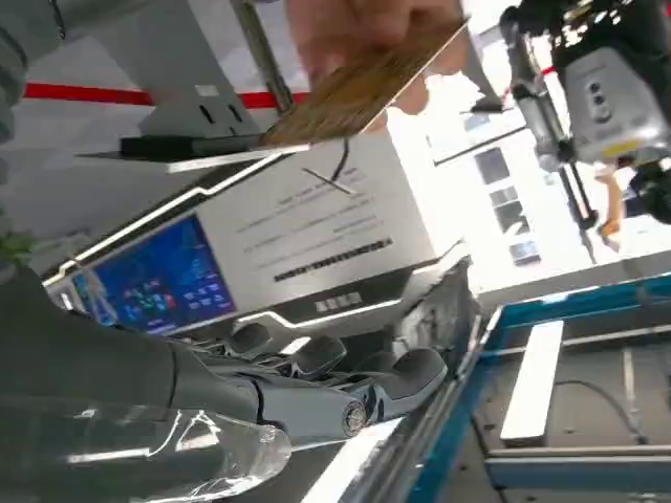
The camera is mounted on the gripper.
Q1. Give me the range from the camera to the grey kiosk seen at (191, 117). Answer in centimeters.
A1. Around 96.9 cm.

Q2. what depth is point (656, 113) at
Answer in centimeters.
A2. The camera is 144.8 cm from point (656, 113).

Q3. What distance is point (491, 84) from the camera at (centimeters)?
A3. 334.0 cm from the camera.

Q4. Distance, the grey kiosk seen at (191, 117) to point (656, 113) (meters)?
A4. I get 1.393 m.

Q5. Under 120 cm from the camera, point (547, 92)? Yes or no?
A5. no

